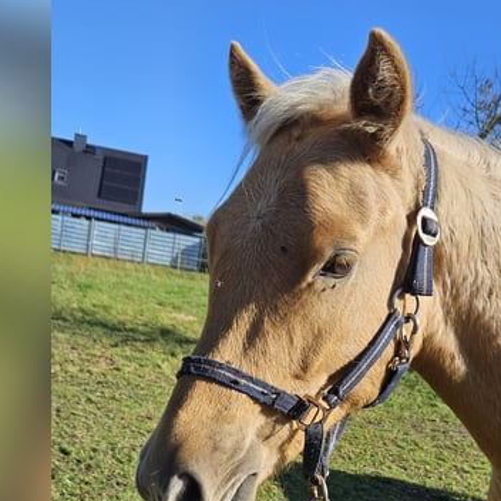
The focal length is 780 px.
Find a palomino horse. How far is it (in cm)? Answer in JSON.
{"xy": [345, 295], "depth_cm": 90.7}
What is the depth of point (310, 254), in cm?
88.2
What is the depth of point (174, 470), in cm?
83.2
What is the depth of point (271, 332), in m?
0.884
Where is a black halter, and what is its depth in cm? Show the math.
Position in the image: (362, 362)
Opposite edges: (288, 416), (436, 157)
Span in the image = √((436 - 288)² + (416 - 157)²) = 298 px
Physical span ≈ 35.8 cm
Depth = focal length · physical span / span in the image = 780 · 35.8 / 298 = 93.7 cm
